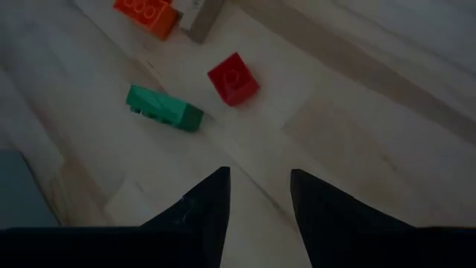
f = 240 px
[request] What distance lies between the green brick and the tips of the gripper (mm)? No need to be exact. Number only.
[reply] 134
